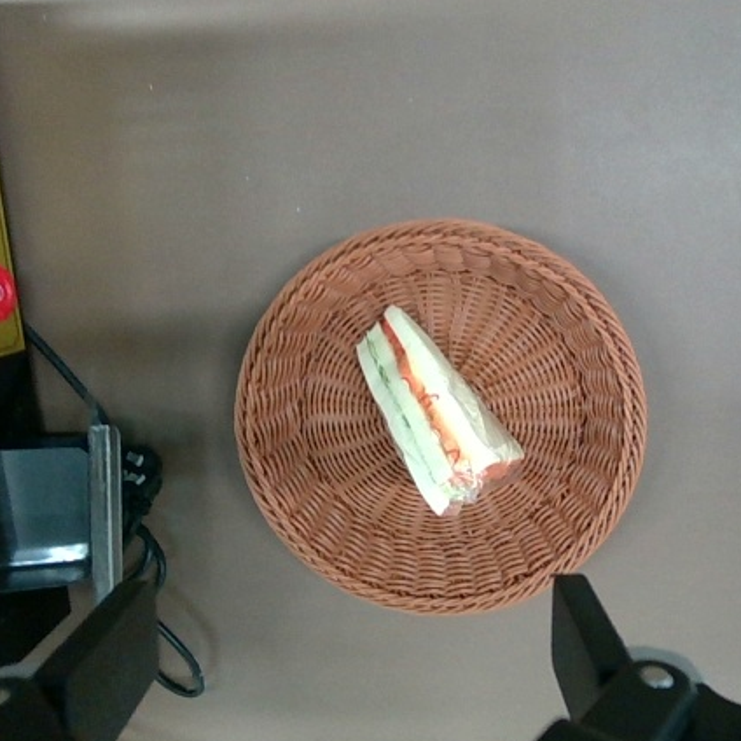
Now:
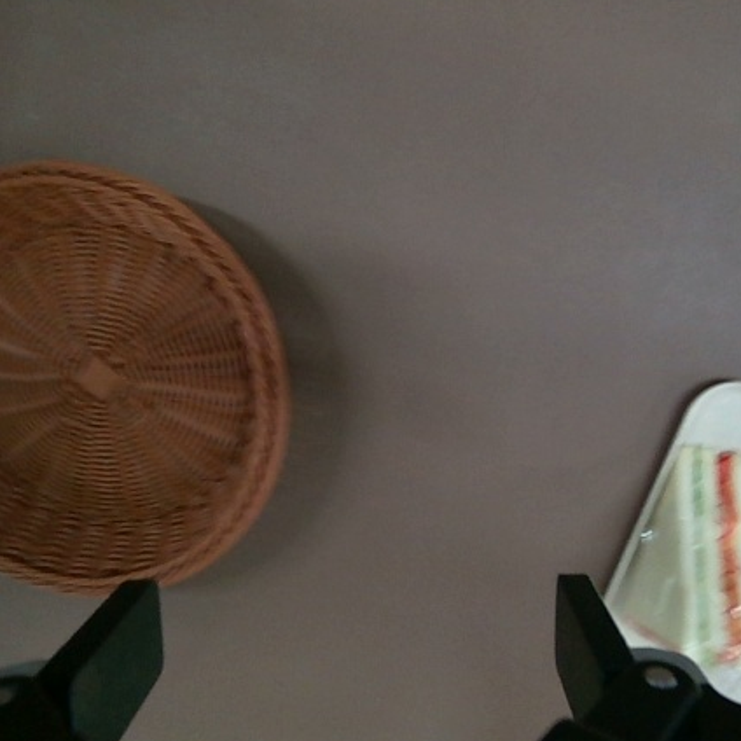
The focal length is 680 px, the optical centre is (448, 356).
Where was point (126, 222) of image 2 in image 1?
[425, 265]
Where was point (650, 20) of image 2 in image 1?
out of view
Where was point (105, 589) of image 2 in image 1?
[525, 593]
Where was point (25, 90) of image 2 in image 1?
[283, 188]
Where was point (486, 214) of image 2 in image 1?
[732, 133]
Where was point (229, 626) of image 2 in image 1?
[614, 593]
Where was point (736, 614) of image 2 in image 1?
out of view
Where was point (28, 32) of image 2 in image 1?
[270, 136]
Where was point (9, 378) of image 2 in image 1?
[355, 446]
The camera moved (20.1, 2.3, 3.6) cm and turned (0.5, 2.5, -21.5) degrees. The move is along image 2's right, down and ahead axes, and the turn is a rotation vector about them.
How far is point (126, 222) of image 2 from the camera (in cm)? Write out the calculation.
Same point in image 1: (425, 265)
Lens distortion: small
Without the rotation = (425, 265) rotated by (-0.5, -2.5, 21.5) degrees = (430, 263)
Parallax in x = 430 - 126 = 304 px
Pixels from centre = 430 - 448 = -18 px
Depth = (focal length · move right - pixels from centre · move ahead) / parallax = (680 · 20.1 - (-18) · 3.6) / 304 = (13668 - (-64.8)) / 304 = 13732.8 / 304 = 45.2 cm
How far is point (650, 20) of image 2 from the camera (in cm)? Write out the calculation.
Same point in image 1: out of view, so can't triangulate
Depth ≈ 43.6 cm
